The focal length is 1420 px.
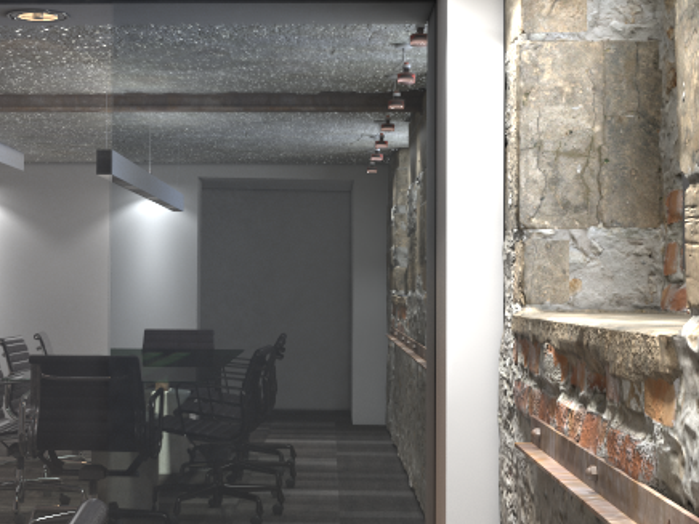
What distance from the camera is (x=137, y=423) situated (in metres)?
4.31

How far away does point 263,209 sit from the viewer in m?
4.33

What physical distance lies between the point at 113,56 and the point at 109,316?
798 mm

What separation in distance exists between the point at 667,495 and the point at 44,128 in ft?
9.14

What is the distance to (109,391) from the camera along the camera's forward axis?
4307 mm

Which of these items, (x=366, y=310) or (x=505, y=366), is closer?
(x=505, y=366)

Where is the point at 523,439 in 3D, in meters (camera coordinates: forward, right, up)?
(3.45, 0.41, -0.43)

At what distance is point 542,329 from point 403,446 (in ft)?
4.37

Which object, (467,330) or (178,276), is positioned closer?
(467,330)

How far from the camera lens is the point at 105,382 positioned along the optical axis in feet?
14.2

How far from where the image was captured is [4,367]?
433cm

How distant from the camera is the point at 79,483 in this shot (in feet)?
14.2

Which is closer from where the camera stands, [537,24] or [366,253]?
[537,24]

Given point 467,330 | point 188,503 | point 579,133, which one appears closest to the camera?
point 579,133

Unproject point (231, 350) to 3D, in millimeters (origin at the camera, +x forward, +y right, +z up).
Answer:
(4317, -360, -268)

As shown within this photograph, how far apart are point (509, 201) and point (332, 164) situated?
0.73 metres

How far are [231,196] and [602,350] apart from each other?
2.08 metres

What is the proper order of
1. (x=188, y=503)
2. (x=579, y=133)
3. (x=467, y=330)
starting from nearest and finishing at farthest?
(x=579, y=133) → (x=467, y=330) → (x=188, y=503)

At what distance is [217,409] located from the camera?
14.1 feet

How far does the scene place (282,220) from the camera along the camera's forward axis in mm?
4325

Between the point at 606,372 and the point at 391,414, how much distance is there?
75.4 inches

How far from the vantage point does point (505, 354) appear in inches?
151

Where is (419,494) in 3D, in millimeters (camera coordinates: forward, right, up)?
(4318, 207, -699)
